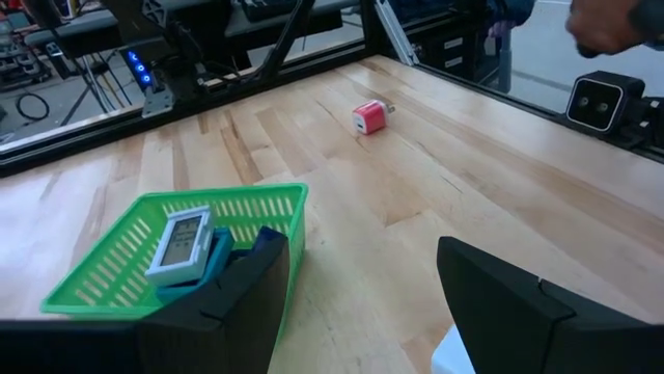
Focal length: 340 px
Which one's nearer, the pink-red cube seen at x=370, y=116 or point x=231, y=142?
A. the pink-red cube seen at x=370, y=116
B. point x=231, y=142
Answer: A
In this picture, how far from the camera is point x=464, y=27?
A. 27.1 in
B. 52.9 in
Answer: A
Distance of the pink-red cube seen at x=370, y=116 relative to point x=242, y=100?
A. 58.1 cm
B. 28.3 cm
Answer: B
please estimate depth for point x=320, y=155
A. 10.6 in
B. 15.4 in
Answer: B
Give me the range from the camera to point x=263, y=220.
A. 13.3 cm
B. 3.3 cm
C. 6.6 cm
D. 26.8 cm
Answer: D
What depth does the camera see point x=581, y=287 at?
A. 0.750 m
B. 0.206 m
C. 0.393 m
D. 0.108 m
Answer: B
